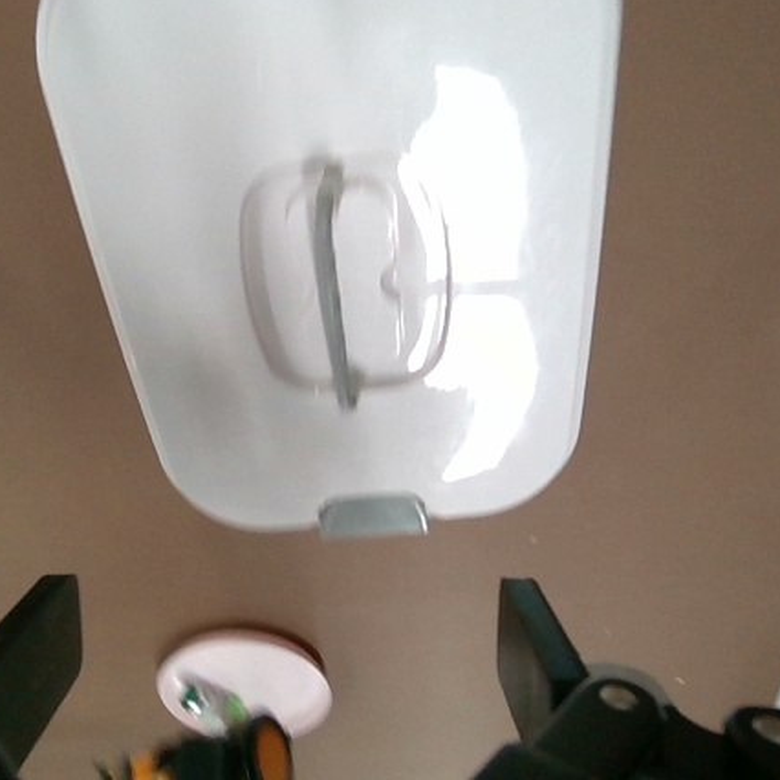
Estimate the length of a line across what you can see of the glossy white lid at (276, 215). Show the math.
Physical size ≈ 23.6 cm
Endpoints: (81, 215), (601, 215)
Size in pixels = 601 − 81 = 520 px
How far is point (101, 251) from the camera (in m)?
0.333
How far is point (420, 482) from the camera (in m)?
0.407
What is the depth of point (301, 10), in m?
0.273
